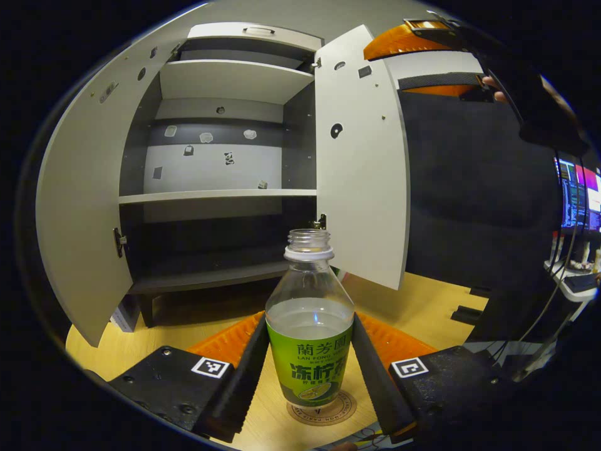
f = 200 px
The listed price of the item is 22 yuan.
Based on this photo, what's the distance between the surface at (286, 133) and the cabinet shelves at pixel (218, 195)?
approximately 0.452 meters

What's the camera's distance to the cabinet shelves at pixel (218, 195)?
approximately 0.363 meters

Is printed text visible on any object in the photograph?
Yes, it is.

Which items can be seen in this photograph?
The items in view include a plastic bottle with a green label, a cabinet with shelves, black and orange gripper parts, and a lit screen.

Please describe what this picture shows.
The picture shows a gripper around an uncapped, green-labelled plastic bottle in front of a cabinet whose doors stand open.

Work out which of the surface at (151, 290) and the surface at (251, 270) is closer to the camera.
the surface at (151, 290)

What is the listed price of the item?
The listed price of the item is 22 yuan.

